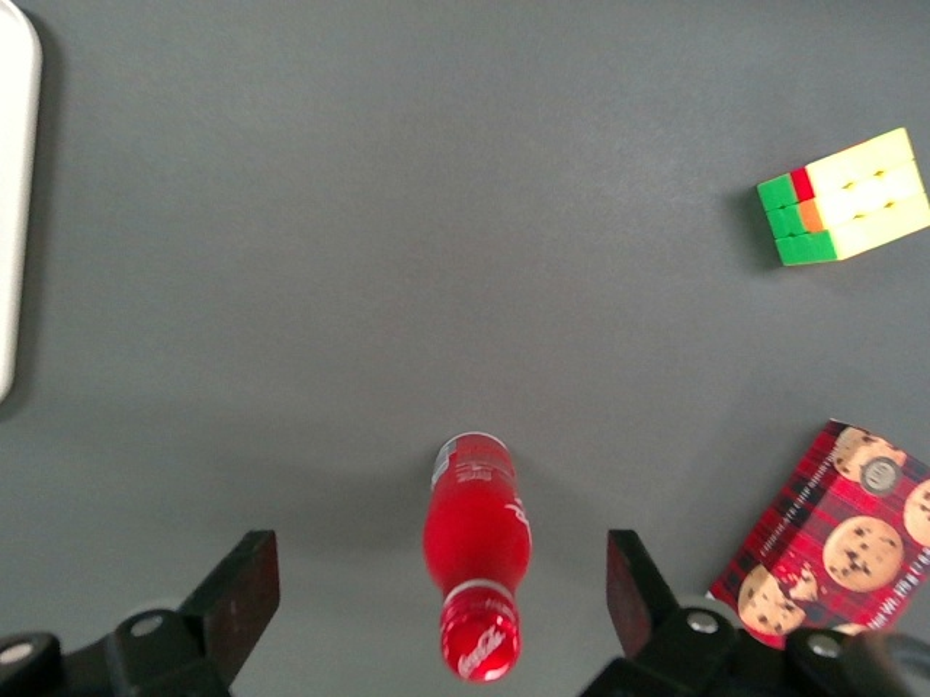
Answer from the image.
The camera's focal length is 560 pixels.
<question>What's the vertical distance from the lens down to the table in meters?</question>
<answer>around 0.364 m</answer>
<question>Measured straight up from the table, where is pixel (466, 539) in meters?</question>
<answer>around 0.130 m</answer>
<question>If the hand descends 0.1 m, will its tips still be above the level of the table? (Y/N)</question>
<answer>Y</answer>
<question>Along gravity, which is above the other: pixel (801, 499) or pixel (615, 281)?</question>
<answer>pixel (801, 499)</answer>
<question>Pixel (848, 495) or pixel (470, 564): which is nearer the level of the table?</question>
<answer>pixel (848, 495)</answer>
